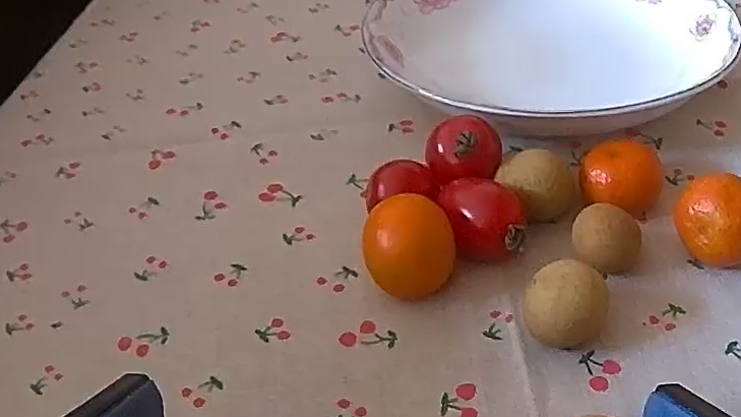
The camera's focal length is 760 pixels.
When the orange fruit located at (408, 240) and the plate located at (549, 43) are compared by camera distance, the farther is the plate.
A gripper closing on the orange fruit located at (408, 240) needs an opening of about 1.2 inches.
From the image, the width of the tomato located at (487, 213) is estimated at 1.0 inches.
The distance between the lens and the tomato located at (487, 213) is 10.6 inches.
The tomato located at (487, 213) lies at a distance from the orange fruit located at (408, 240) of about 1.3 inches.
